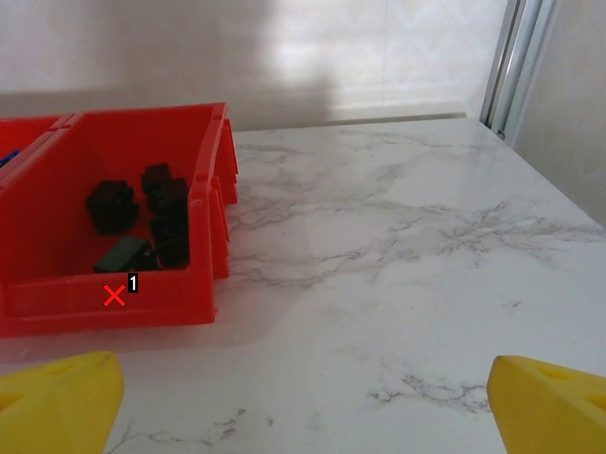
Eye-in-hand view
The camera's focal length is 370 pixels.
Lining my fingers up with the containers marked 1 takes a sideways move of 100mm to the left.
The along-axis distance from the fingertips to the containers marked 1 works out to 91mm.
